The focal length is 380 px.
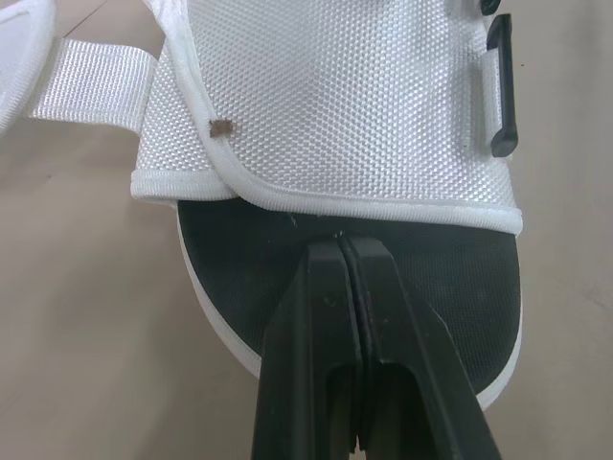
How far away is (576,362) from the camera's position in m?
0.098

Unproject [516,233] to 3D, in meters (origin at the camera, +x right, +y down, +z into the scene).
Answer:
(0.057, 0.001, 0.103)

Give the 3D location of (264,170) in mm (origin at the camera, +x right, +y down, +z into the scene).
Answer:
(-11, -15, 98)

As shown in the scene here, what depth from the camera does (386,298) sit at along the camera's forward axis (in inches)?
2.50

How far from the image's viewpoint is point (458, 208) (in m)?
0.096

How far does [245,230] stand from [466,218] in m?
0.057

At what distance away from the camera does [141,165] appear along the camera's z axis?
0.105 meters

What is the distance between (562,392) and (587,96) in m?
0.123

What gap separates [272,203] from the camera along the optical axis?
9.6 centimetres

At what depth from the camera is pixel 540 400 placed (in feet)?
0.306

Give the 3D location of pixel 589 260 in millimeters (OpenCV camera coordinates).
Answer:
(86, 9, 113)

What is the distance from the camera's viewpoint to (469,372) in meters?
0.088

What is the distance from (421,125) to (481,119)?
0.055ft

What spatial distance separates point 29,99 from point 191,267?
0.244 feet

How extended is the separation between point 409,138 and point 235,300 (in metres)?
0.062

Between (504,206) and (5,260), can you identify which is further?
(5,260)

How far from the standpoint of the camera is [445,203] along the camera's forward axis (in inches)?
3.76

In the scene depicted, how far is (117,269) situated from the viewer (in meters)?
0.128

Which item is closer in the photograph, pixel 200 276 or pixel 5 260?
pixel 200 276

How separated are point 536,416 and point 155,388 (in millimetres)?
100
